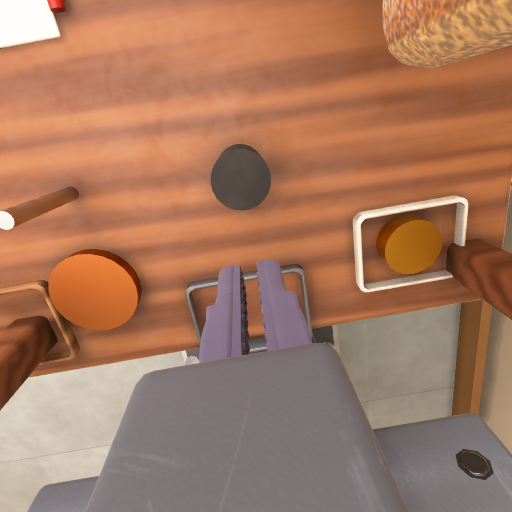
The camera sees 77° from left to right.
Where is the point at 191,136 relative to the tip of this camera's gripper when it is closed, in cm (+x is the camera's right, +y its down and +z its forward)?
(-7.0, -14.6, 19.6)

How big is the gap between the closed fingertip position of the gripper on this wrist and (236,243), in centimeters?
24.9

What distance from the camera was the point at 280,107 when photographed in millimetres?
358

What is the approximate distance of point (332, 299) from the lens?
1.487 feet

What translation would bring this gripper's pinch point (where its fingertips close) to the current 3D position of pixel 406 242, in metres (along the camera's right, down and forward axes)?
(0.188, -0.028, 0.228)

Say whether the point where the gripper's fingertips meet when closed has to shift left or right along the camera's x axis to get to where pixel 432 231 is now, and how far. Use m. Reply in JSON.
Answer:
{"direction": "right", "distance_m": 0.218}

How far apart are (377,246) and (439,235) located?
7.2cm

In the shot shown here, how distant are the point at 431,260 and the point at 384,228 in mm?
71

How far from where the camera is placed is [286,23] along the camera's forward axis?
0.33 m

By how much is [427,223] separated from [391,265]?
0.07 m

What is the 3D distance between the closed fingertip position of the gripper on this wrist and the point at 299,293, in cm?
28.9

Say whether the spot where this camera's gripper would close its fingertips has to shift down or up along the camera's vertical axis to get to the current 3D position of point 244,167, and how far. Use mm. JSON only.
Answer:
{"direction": "up", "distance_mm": 91}

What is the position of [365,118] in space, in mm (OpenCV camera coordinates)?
(125, -156, 367)

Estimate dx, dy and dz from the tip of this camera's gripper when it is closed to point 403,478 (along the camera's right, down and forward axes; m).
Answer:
(0.025, 0.023, -0.119)

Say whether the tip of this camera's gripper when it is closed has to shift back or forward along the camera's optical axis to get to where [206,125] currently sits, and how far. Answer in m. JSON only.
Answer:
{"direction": "forward", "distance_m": 0.193}

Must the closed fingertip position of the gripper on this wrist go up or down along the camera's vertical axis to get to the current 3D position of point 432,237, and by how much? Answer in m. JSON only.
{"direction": "up", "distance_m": 0.034}

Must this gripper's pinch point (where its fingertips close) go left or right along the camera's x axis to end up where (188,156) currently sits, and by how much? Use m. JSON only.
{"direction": "left", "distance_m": 0.075}

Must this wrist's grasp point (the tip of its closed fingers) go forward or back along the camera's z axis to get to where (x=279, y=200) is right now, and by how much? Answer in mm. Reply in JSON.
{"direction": "forward", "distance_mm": 229}

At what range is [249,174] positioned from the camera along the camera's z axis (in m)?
0.29

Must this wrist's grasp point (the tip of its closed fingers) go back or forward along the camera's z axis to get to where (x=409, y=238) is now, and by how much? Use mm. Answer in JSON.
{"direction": "forward", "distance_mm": 226}
